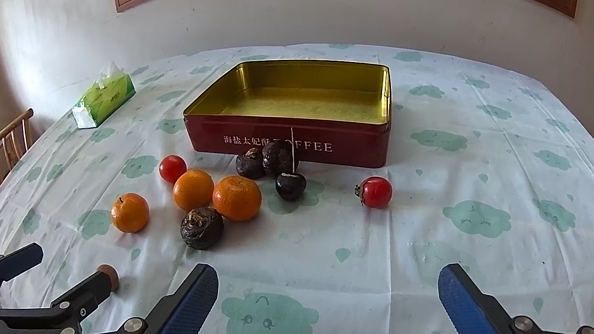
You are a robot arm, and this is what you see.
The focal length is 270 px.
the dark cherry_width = 1.1 inches
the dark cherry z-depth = 9.3 inches
